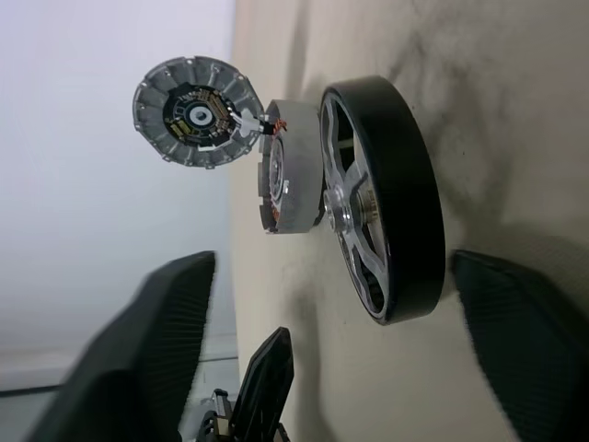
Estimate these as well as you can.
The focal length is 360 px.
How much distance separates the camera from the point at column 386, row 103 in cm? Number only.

9.9

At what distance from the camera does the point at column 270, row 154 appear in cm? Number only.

25.9

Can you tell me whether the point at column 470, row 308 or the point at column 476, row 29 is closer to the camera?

point at column 470, row 308

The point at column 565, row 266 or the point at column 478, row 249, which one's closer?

point at column 565, row 266

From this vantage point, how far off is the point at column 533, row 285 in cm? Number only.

7.2

